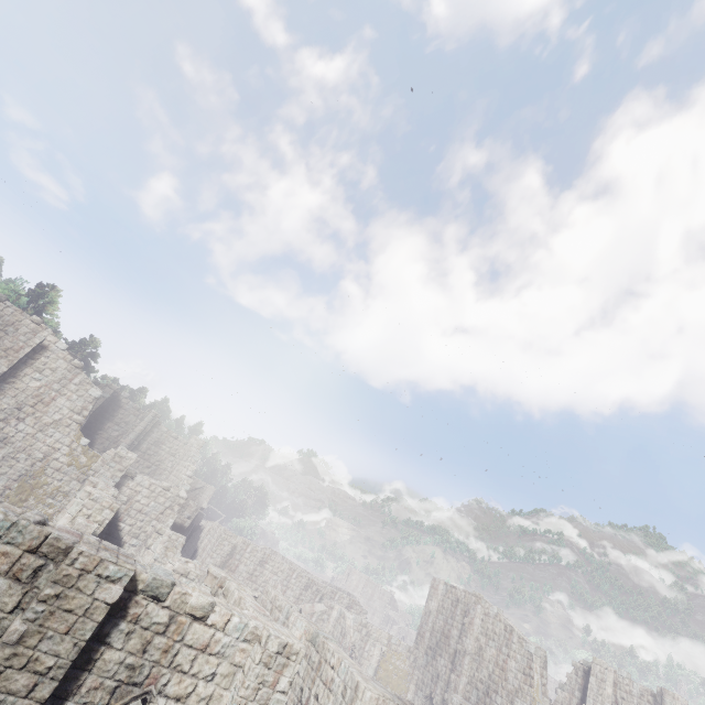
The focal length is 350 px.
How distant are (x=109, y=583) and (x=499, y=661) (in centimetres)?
3093

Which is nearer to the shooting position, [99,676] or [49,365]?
[99,676]

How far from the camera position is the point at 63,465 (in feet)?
74.6

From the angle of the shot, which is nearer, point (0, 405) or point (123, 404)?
point (0, 405)

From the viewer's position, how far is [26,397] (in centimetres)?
2242

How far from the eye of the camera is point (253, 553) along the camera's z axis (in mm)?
30297

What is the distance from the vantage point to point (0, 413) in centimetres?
2159

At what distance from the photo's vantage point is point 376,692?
1014cm

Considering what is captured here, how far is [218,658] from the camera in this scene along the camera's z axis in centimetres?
853

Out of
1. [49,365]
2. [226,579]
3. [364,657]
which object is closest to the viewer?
[226,579]

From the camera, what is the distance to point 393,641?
30.5 meters

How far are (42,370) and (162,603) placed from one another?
22.3 metres

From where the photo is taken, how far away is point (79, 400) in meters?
23.9

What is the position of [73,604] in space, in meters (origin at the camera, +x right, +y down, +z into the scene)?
(-5.60, 5.05, 7.07)

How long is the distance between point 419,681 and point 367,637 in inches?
249

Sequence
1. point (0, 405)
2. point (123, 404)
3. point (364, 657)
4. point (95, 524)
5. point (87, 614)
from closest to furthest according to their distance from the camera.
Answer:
point (87, 614) < point (95, 524) < point (0, 405) < point (364, 657) < point (123, 404)

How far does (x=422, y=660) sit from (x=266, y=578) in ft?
51.6

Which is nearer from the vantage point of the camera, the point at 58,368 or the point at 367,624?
the point at 58,368

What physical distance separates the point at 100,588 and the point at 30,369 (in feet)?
73.0

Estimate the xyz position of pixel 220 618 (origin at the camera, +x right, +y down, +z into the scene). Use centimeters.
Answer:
(-326, 659, 873)

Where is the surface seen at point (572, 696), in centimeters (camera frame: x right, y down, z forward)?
(1823, 2855, 2923)

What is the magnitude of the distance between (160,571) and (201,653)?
215 centimetres

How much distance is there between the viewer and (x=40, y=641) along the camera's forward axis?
672 cm
